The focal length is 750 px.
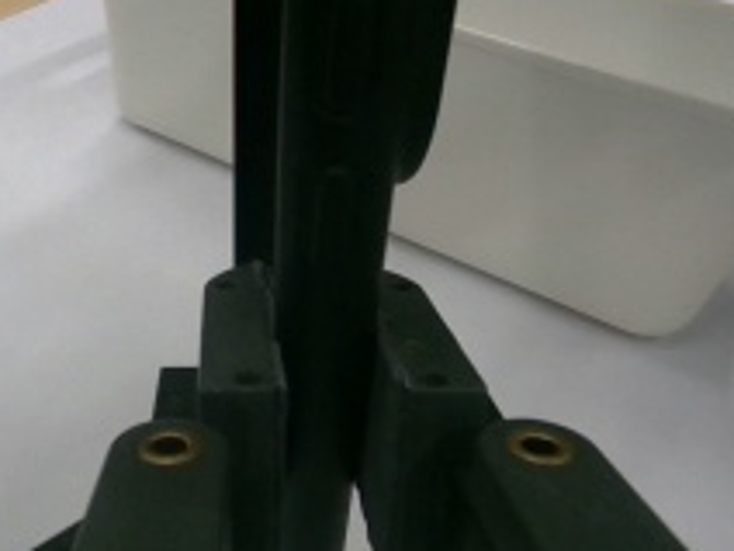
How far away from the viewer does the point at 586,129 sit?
25.2cm

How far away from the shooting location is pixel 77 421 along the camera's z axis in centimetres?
22.3

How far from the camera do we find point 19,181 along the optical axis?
0.311m

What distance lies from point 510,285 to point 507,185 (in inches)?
2.01

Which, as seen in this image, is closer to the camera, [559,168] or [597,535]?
[597,535]

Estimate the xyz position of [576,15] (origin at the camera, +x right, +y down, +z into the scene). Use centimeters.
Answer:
(8.6, -10.9, 33.3)

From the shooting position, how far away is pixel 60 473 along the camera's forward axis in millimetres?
209

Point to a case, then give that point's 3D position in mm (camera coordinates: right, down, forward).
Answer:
(327, 123), at (-4, -14, 72)

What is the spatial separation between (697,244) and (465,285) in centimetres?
8.2

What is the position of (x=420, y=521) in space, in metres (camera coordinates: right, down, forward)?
(0.005, 0.025, 0.079)

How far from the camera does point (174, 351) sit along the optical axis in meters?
0.254

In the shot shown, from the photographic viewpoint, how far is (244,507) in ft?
0.252

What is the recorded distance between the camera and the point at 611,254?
0.275 m

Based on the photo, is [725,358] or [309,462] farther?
[725,358]

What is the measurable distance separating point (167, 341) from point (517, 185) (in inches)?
5.27

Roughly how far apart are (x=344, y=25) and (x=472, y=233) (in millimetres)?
233

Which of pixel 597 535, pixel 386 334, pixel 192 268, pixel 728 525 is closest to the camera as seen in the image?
pixel 597 535

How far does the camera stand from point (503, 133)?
0.869 feet
